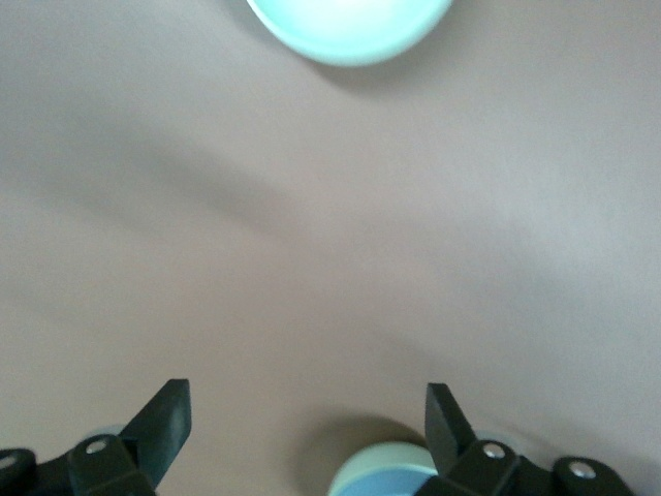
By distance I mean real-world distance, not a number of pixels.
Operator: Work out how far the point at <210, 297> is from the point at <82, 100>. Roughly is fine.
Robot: 18 centimetres
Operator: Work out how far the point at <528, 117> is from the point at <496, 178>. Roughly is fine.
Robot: 5 centimetres
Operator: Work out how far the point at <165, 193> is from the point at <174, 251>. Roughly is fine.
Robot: 5 centimetres
